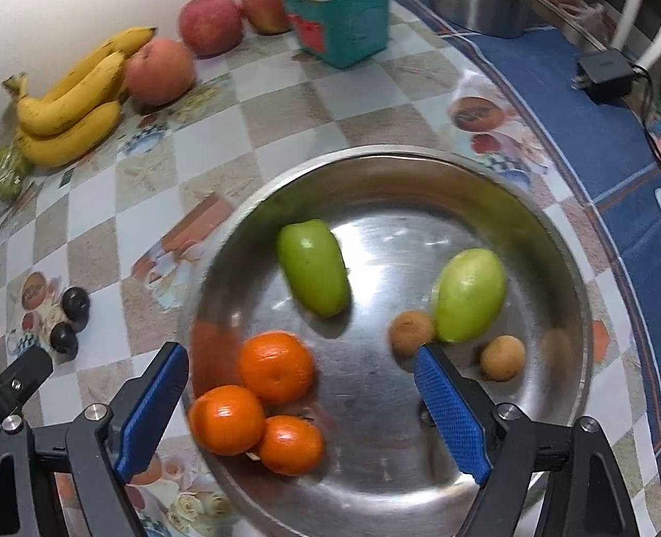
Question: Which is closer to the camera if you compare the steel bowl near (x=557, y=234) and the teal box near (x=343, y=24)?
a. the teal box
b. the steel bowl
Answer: b

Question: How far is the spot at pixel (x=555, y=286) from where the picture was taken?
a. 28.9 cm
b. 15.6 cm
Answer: b

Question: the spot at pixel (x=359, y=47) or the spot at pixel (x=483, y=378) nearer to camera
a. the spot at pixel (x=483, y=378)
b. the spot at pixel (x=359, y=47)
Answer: a

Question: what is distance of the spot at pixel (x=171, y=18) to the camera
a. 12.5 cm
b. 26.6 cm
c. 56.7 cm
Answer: b

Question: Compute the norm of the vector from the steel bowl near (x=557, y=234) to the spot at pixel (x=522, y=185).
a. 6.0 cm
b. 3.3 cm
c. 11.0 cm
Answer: a

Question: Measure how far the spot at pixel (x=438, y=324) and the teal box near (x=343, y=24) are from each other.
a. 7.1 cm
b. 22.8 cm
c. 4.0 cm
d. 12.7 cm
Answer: b

